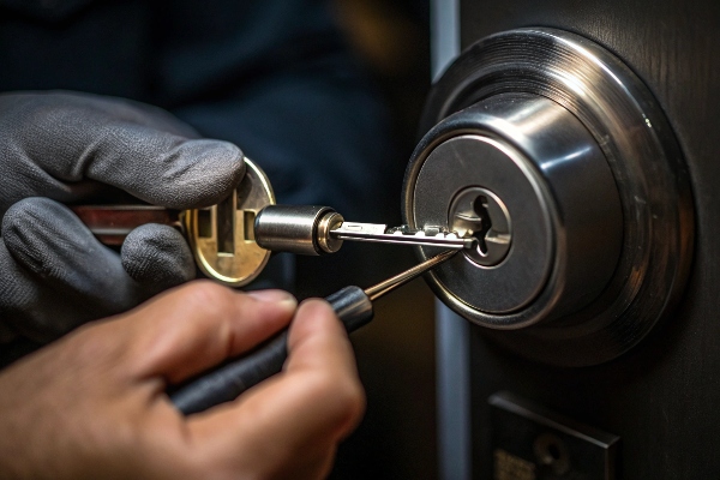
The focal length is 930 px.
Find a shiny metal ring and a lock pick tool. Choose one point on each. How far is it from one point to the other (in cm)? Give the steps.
Shiny metal ring: at (627, 160), depth ≈ 19.0 cm
Lock pick tool: at (277, 346), depth ≈ 17.5 cm
Offset across the image ≈ 7.9 cm
Depth offset = 19.0 − 17.5 = 1.5 cm
Straight-line distance = √(offset across the image² + depth offset²) = √(7.9² + 1.5²) = 8.0 cm
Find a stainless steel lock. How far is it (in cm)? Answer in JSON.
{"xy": [552, 196], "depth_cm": 17.7}
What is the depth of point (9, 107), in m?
0.250
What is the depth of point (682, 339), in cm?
19.6
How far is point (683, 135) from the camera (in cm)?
19.0
